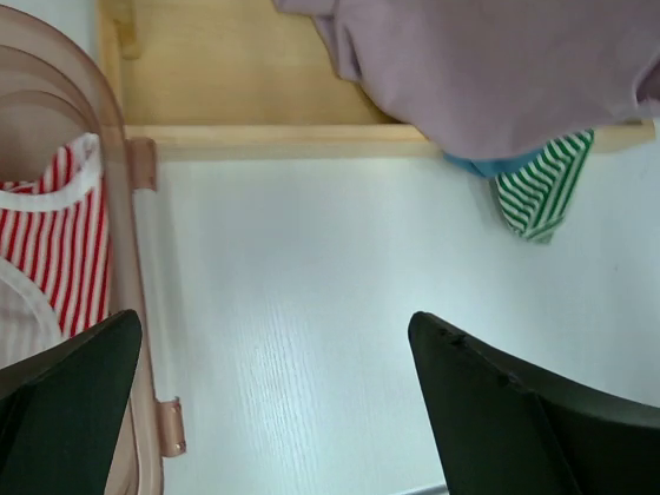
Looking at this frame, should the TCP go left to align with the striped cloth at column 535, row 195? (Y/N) N
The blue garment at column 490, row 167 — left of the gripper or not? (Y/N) N
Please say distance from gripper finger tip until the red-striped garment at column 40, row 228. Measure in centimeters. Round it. Around 26cm to the red-striped garment at column 40, row 228.
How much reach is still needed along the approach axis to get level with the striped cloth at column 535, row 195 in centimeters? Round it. 28cm more.
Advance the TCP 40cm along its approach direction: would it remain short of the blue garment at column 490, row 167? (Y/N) N
